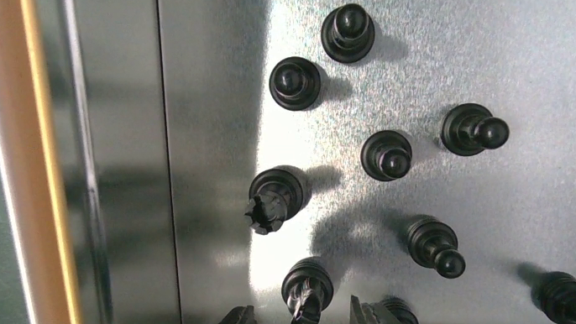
I'm about to grab the small black pawn at x=475, y=131. How wide is it? In millimetres, please.
~16 mm
The small black pawn at x=475, y=131 is how far from the camera? In millimetres, please.
~95 mm
